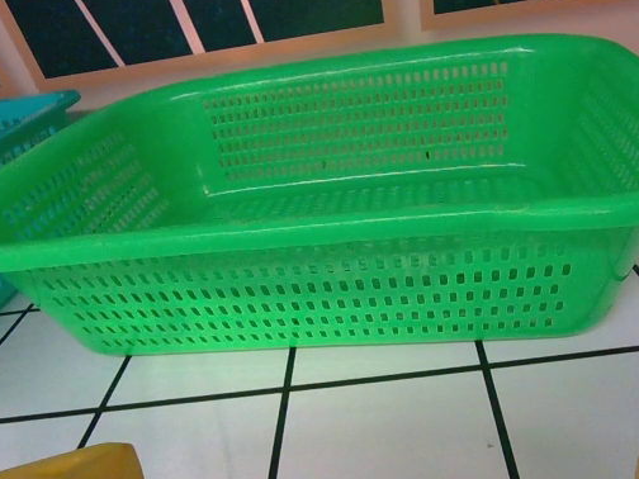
Moving sideways at a steady speed, the light blue basket @ (41, 110) would exit the picture quickest by heading which way, left or right?
A) left B) right

A)

Does hugging the left side of the frame give less or more clearance from the light blue basket @ (41, 110) than hugging the right side?
A) less B) more

A)

Cutting the print down the middle and keeping only the left piece, would you still have most of the green basket @ (458, 190)?
A) yes B) no

B)

